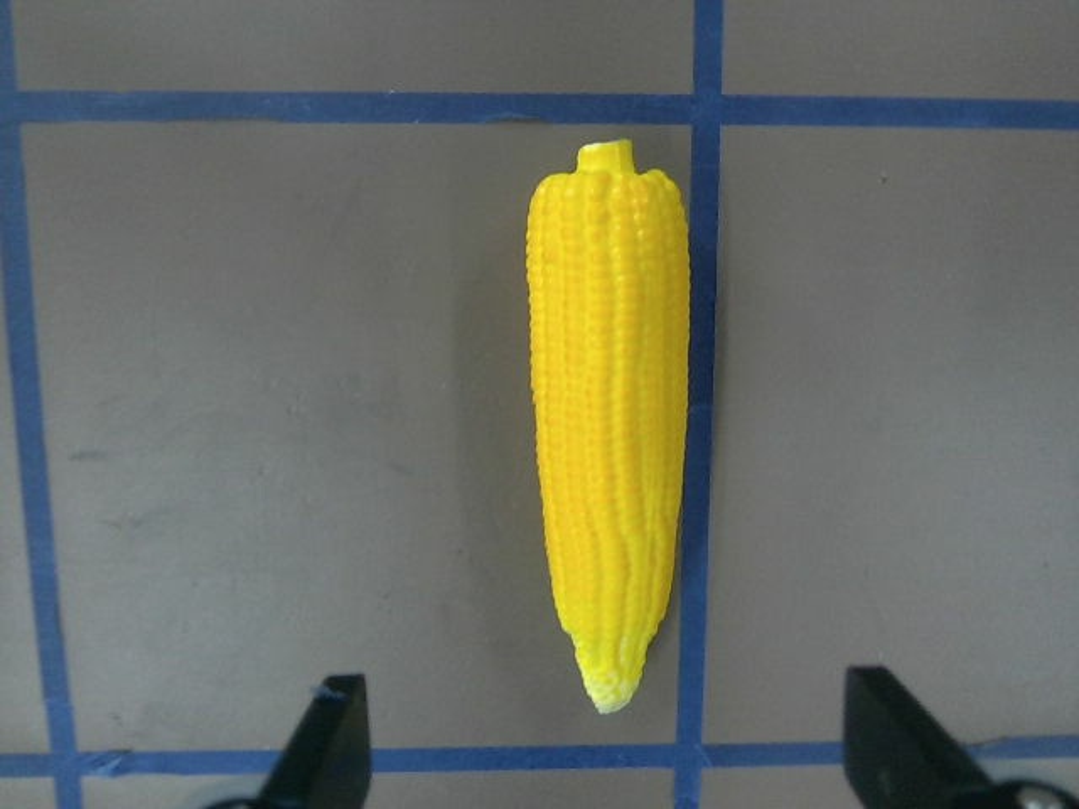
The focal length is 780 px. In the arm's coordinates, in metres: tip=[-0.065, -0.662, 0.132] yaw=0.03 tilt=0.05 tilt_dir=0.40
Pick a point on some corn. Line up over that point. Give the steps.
Corn: pixel (609, 251)
Where the gripper would land: (570, 564)
Gap right in the picture ≈ 0.012 m
Gap up in the picture ≈ 0.097 m
Picture right, in the arm's axes = (cos(yaw), sin(yaw)) = (cos(0.03), sin(0.03)) = (1.000, 0.030)
Picture up, in the arm's axes = (-sin(yaw), cos(yaw)) = (-0.030, 1.000)
Move = gap right × picture right + gap up × picture up = 0.012 × (1.000, 0.030) + 0.097 × (-0.030, 1.000) = (0.009, 0.097) m
Target = tip + move = (-0.065, -0.662) + (0.009, 0.097) = (-0.056, -0.565) m
Distance to move = √(0.009² + 0.097²) = 0.097 m
Lined up before moving (within 0.02 m)? 0.097 ≥ 0.02, so no
